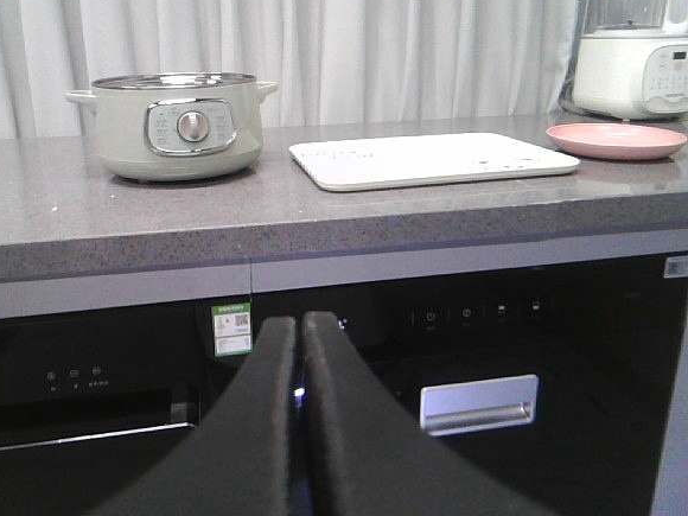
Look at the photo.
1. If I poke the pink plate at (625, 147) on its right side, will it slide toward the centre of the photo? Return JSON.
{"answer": "yes"}
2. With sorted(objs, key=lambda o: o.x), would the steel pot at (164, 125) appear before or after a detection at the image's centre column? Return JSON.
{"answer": "before"}
